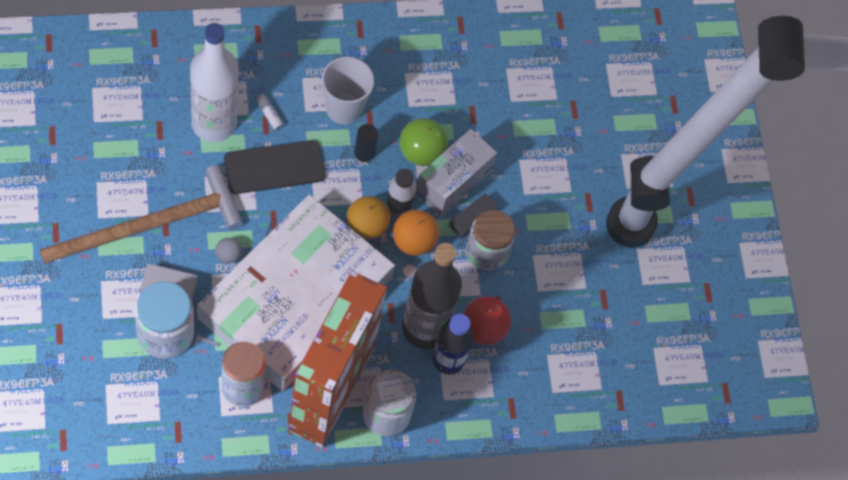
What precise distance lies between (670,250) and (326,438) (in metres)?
0.669

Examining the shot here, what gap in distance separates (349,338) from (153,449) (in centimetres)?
40.0

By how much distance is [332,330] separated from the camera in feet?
9.315

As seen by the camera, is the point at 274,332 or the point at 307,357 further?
the point at 274,332

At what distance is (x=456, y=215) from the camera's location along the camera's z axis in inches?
126.21

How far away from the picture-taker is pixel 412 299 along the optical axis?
117.94 inches

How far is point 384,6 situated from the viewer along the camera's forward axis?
11.092 ft

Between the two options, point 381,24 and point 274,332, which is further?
point 381,24

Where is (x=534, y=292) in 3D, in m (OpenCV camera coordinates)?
(0.182, 0.086, 3.186)

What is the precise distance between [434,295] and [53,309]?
24.57 inches

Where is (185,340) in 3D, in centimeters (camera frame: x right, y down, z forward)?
(-37.4, 15.7, 303.8)

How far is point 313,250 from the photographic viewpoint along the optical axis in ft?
10.214

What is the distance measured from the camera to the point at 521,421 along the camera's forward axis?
10.141 ft

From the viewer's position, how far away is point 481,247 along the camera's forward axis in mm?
3123

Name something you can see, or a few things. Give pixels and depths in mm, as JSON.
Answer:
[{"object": "bottle", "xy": [453, 345], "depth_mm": 3005}, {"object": "box", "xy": [455, 172], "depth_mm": 3180}]

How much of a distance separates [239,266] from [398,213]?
288 millimetres

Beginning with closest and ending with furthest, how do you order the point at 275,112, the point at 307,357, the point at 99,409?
the point at 307,357 → the point at 99,409 → the point at 275,112

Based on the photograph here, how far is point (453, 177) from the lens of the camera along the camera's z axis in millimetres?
3176
